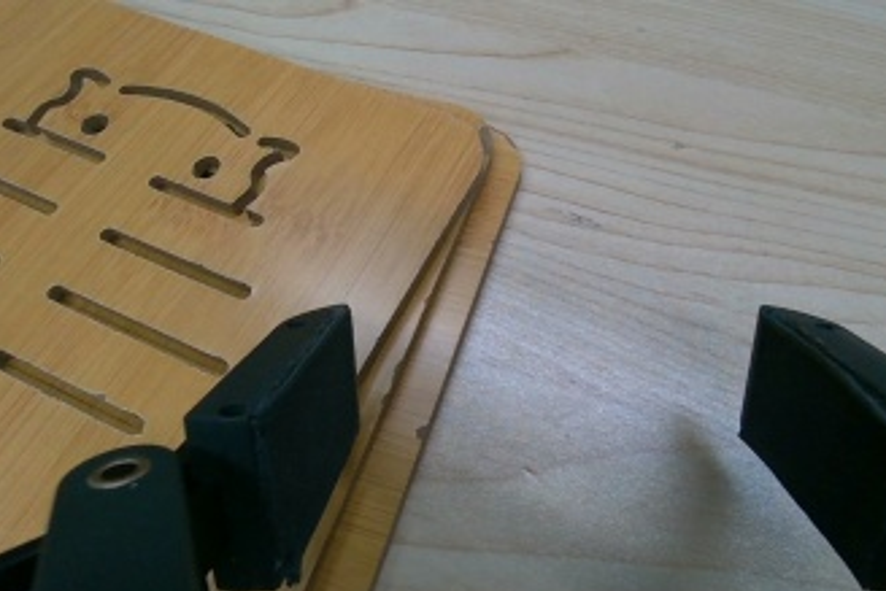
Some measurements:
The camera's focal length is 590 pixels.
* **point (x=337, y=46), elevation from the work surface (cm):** 0.0
